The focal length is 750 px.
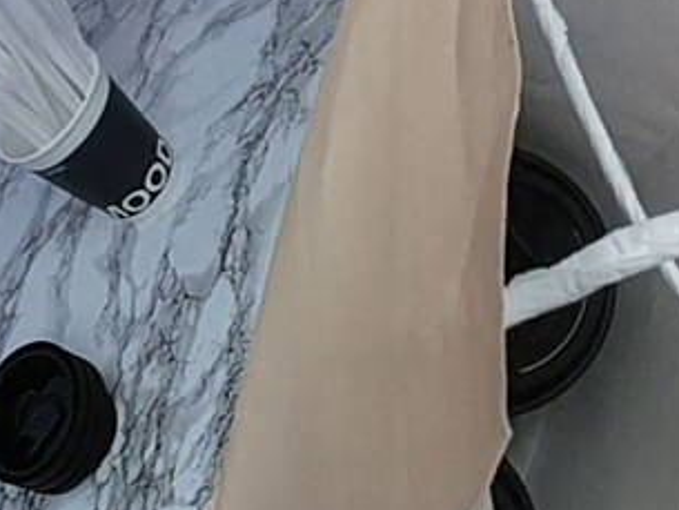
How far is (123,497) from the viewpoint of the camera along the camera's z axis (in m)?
0.423

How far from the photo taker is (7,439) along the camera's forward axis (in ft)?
1.421

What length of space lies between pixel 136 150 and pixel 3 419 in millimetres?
192

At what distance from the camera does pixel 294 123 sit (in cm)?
49.1

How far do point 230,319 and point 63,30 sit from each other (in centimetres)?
19.8

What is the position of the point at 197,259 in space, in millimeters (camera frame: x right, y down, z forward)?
(-91, 3, 477)

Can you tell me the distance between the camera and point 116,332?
481 millimetres

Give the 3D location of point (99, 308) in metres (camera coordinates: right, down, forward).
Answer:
(-0.165, 0.036, 0.498)

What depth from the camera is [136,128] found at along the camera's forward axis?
469mm

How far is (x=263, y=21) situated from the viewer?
55.6 centimetres

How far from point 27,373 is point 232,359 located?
5.45 inches

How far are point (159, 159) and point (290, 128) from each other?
0.298ft

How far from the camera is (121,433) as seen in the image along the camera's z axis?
44.4 cm

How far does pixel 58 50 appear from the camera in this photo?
409mm

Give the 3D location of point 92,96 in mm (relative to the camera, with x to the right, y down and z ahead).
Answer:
(-148, -93, 425)

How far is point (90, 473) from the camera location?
0.422 metres

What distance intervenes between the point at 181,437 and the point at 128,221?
172mm

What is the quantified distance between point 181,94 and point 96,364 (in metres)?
0.213
